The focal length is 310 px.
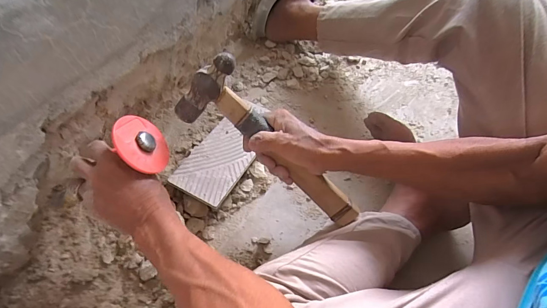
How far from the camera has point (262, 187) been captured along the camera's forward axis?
0.535m

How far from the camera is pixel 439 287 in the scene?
1.095ft

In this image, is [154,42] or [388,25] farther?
[388,25]

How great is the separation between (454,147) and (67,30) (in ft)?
1.500

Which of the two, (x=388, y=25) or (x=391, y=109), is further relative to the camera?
(x=391, y=109)

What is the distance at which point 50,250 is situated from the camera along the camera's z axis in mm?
465

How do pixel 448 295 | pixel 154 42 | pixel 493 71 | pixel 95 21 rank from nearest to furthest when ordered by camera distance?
pixel 448 295 < pixel 95 21 < pixel 493 71 < pixel 154 42

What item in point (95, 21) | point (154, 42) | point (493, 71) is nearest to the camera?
point (95, 21)

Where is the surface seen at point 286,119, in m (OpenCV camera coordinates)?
(0.017, -0.045, 0.414)

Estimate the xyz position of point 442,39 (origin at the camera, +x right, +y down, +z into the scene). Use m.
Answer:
(0.242, -0.164, 0.447)

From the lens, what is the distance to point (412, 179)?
15.18 inches

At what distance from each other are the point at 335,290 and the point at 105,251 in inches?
13.48

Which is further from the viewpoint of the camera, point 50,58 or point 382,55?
point 382,55

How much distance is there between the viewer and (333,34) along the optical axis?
59.7cm

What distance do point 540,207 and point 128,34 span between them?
542mm

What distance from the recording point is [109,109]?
0.462 metres

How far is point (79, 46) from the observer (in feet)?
1.181

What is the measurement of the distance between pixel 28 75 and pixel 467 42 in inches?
20.79

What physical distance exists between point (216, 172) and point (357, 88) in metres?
0.358

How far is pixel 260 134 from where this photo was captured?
0.409 m

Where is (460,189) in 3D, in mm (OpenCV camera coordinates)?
(222, 41, 369)

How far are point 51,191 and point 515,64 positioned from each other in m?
0.645

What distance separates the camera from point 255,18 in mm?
675
